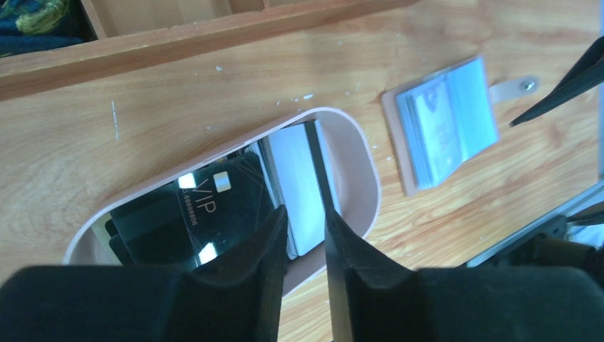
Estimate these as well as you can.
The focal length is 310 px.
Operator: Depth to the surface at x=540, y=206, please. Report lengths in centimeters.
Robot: About 45.1 cm.
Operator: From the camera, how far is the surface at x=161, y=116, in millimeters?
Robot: The camera is 190 mm from the surface at x=161, y=116.
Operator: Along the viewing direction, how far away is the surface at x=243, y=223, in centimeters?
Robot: It's roughly 18.9 cm from the lens.
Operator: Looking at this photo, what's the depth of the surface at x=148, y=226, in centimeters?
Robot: It's roughly 16.1 cm from the lens.
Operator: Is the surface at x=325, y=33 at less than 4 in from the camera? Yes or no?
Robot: no
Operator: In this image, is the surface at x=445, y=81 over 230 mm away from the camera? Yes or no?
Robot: yes
